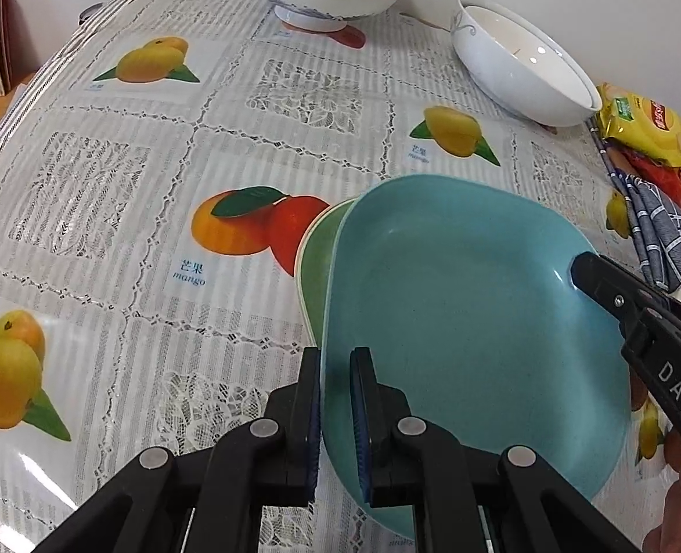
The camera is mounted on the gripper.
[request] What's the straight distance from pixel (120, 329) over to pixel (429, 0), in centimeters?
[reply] about 47.6cm
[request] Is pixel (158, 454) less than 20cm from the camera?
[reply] yep
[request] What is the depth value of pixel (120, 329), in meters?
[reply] about 0.147m
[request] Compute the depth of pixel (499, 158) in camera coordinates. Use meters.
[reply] about 0.271m
